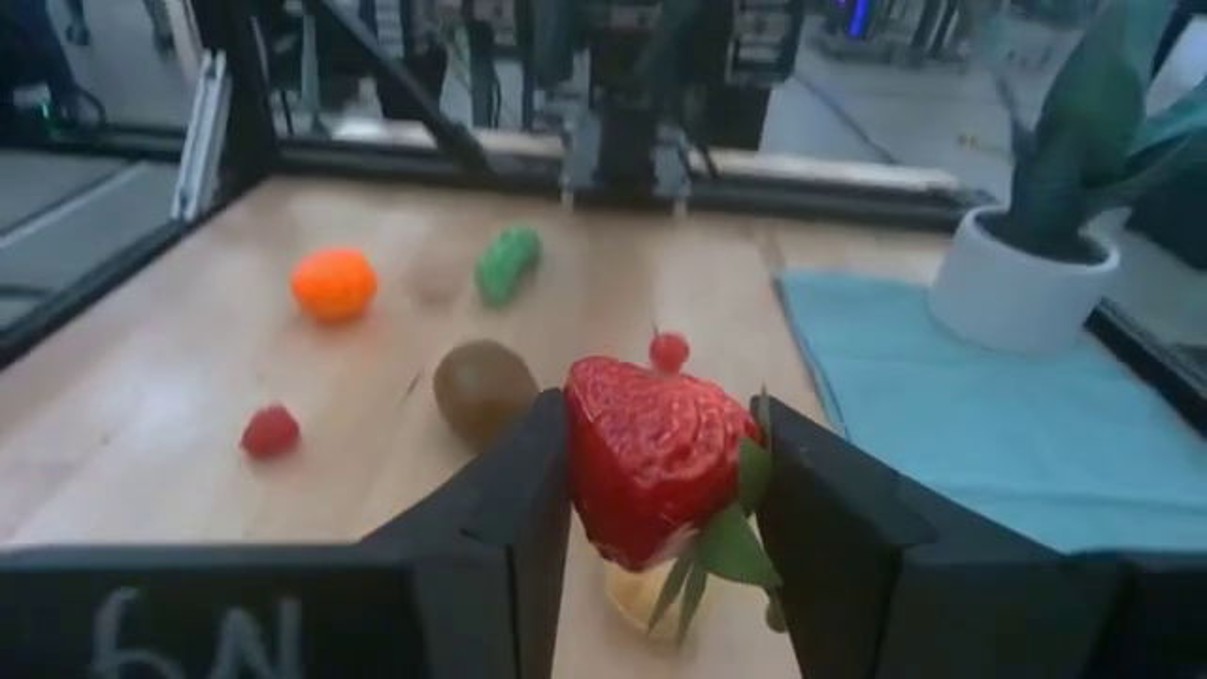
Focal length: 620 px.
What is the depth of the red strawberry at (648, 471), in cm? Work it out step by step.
Real size ~ 3.1 cm
Opposite edges: (627, 567), (671, 374)
Size in pixels = sqrt((671 - 627)**2 + (567 - 374)**2) = 198 px
Depth = focal length * real size / size in pixels = 620 * 3.1 / 198 = 9.7 cm
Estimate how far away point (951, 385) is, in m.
0.394
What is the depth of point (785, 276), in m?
0.496
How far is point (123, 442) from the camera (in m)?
0.310
